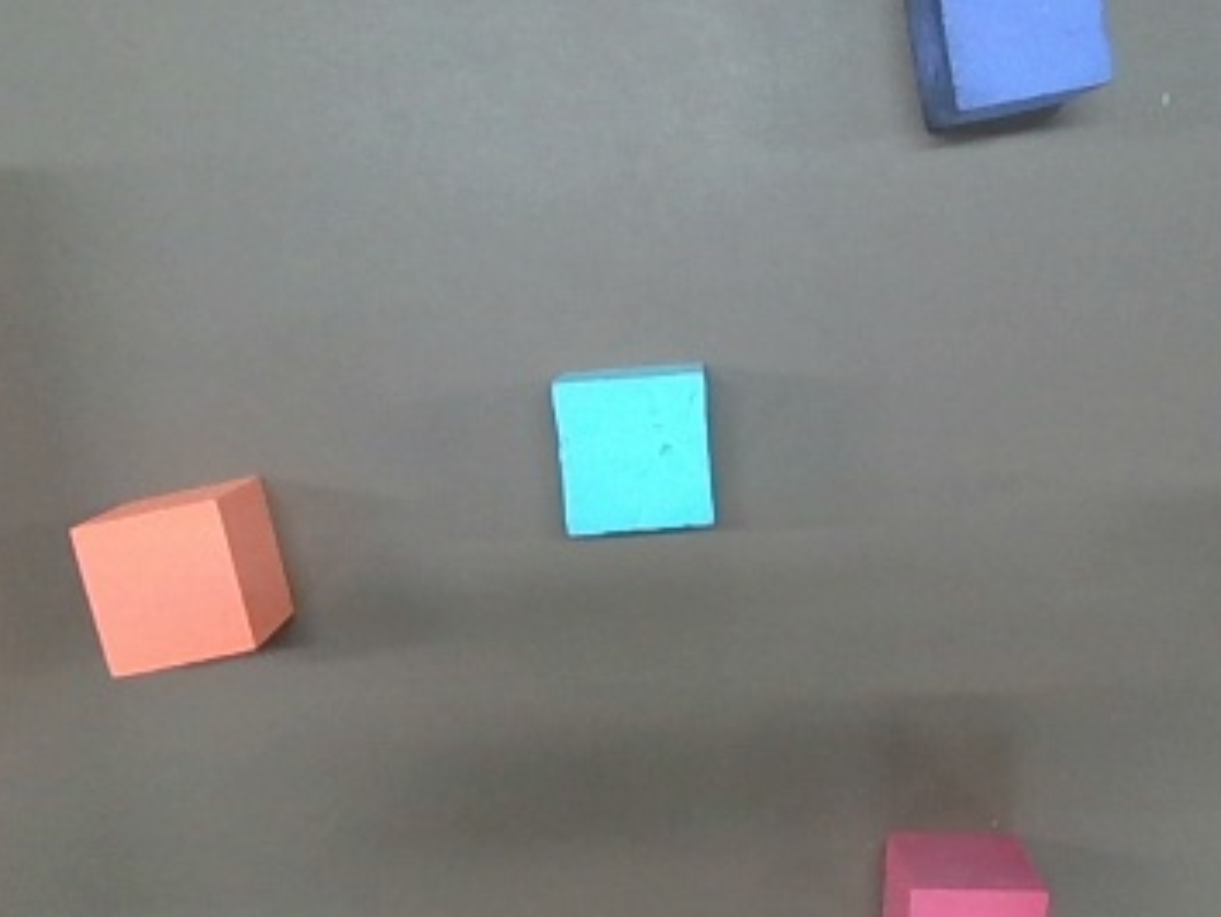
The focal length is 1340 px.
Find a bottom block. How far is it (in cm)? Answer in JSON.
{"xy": [964, 894], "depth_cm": 55.3}
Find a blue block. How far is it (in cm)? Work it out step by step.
Pixel: (1001, 8)
Edges: (910, 44), (1100, 7)
Span in pixels = sqrt((1100 - 910)^2 + (44 - 7)^2) = 194 px
True span ≈ 7.3 cm
Depth = focal length * true span / span in pixels = 1340 * 7.3 / 194 = 50.4 cm
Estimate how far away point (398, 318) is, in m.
0.56
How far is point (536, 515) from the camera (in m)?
0.58
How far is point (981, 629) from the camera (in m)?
0.59
